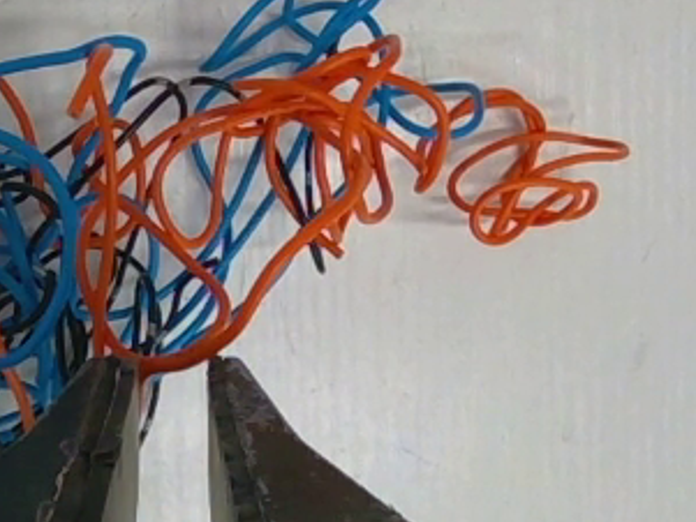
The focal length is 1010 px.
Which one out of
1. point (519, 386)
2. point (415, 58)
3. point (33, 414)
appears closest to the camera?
point (33, 414)

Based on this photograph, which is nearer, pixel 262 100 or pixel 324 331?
pixel 262 100

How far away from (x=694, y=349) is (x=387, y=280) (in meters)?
0.08

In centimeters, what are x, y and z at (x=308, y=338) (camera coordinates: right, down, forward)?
(-0.9, 1.7, 21.8)

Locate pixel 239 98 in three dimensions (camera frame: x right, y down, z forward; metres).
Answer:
(-0.021, -0.032, 0.195)

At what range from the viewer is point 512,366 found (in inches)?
9.33

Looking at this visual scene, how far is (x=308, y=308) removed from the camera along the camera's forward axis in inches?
8.51

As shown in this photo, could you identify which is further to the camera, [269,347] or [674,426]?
[674,426]

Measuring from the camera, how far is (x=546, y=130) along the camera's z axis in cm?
22.7

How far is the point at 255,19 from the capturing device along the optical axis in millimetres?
199

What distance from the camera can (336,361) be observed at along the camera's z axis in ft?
0.72

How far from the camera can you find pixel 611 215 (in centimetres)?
23.8

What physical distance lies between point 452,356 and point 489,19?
73mm

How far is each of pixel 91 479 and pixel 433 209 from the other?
139 mm

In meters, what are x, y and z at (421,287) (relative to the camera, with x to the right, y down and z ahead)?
(0.015, 0.006, 0.225)

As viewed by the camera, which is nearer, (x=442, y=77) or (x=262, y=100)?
(x=262, y=100)

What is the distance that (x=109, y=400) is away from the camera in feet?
0.39

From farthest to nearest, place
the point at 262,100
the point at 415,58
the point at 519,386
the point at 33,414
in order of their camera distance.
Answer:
1. the point at 519,386
2. the point at 415,58
3. the point at 262,100
4. the point at 33,414

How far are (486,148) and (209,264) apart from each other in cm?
6.7

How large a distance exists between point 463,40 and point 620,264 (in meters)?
0.07

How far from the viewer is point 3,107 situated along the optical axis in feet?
0.60

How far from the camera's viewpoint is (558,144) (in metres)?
0.23

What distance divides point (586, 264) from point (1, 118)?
133mm
